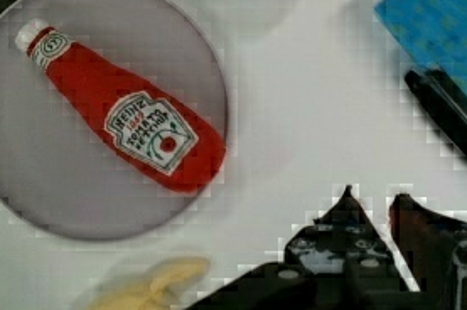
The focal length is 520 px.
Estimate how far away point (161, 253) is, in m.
0.514
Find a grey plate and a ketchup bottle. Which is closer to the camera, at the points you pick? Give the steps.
Grey plate: at (86, 213), depth ≈ 51.2 cm
Ketchup bottle: at (155, 133), depth ≈ 46.5 cm
Depths: 46.5 < 51.2
Answer: ketchup bottle
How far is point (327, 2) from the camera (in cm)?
51.0
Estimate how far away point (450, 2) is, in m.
0.500
